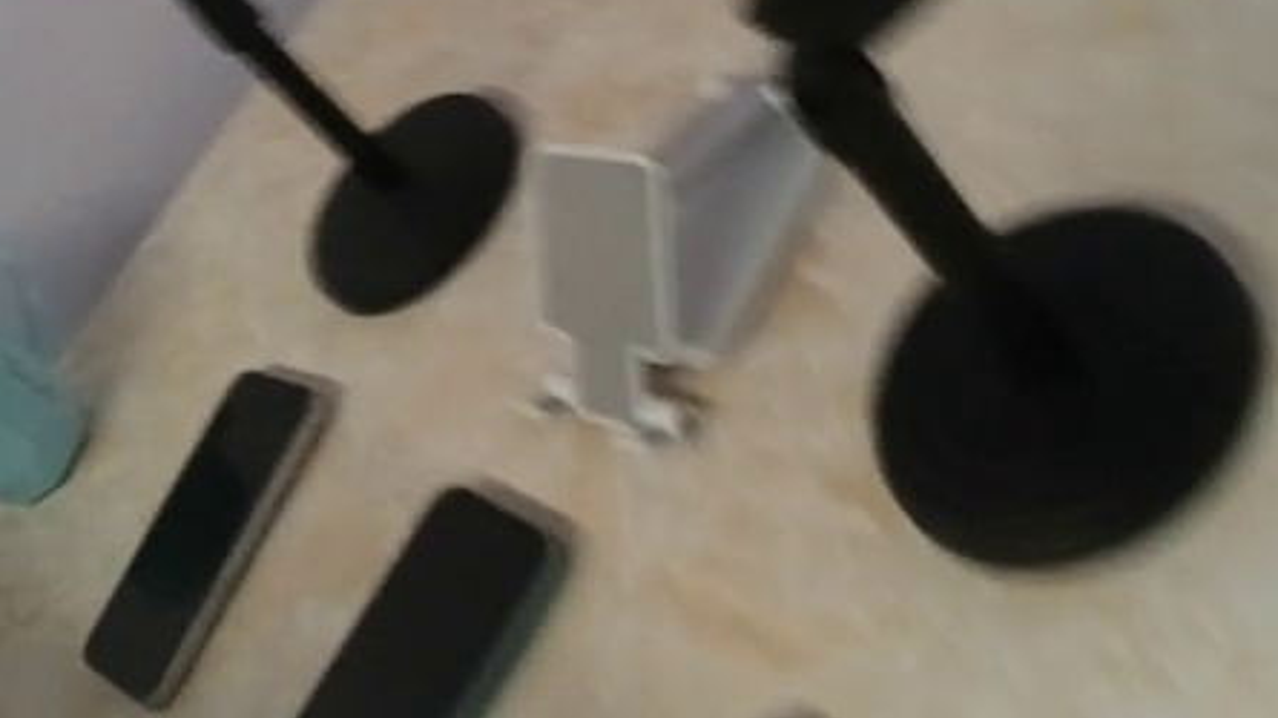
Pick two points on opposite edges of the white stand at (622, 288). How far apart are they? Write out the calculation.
Physical size ≈ 12.9 cm
Edges: (562, 409), (724, 85)
Apparent size = √((724 - 562)² + (409 - 85)²) = 362 px
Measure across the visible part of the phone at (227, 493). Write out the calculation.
Physical size ≈ 14.8 cm
Edges: (120, 688), (294, 374)
Apparent size = √((294 - 120)² + (688 - 374)²) = 359 px
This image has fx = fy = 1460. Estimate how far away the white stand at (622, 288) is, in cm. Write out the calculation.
Depth = focal length · physical size / apparent size = 1460 · 12.9 / 362 = 52.0 cm
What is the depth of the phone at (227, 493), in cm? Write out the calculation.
Depth = focal length · physical size / apparent size = 1460 · 14.8 / 359 = 60.2 cm
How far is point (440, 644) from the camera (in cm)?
46.6
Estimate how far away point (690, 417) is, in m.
0.47
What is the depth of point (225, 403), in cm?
63.2
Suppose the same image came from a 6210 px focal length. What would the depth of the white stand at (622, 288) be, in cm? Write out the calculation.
Depth = focal length · physical size / apparent size = 6210 · 12.9 / 362 = 221.3 cm
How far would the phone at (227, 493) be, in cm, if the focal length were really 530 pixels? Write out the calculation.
Depth = focal length · physical size / apparent size = 530 · 14.8 / 359 = 21.8 cm
